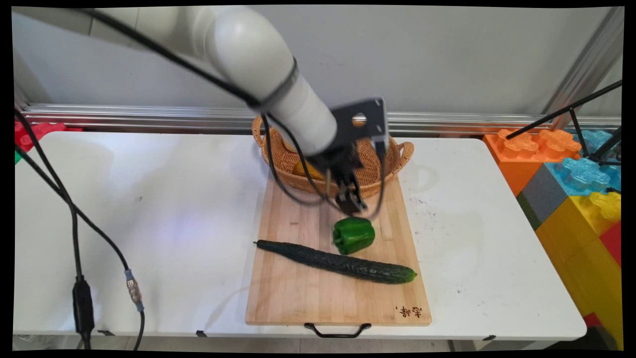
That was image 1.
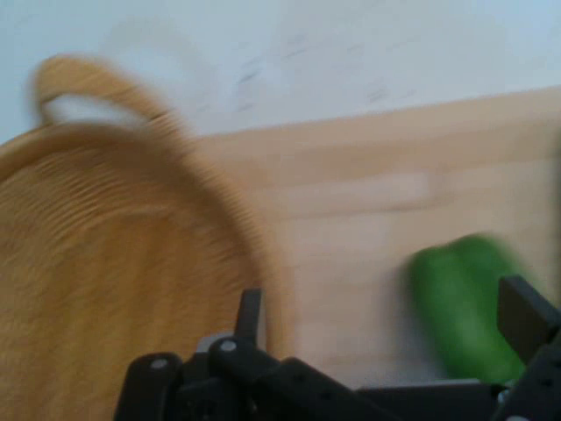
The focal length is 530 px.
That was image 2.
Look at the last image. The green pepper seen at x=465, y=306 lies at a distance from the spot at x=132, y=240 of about 9.0 inches.
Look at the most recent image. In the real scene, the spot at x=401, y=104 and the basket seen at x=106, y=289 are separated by 9.4 inches, point to point.
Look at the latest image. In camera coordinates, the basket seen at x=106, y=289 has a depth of 14.8 inches.
